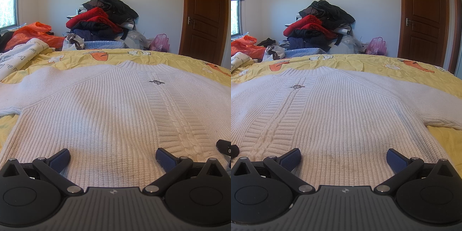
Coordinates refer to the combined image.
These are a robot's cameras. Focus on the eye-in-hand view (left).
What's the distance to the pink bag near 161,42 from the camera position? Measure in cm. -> Approx. 164 cm.
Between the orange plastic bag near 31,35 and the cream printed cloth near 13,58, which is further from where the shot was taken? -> The orange plastic bag.
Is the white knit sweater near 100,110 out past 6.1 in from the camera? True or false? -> True.
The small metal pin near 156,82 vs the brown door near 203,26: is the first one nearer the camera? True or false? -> True.
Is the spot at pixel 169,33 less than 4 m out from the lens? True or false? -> True.
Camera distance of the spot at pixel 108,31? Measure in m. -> Approx. 1.34 m.
